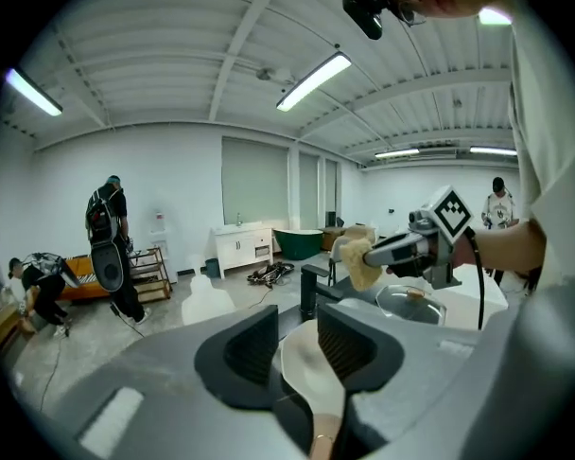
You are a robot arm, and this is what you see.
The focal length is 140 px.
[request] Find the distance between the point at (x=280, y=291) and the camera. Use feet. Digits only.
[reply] 6.1
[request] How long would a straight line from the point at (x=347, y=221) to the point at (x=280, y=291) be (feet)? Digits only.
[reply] 11.1
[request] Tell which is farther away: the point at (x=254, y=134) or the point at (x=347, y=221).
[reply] point at (x=347, y=221)
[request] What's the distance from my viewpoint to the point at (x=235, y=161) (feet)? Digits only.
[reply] 8.3
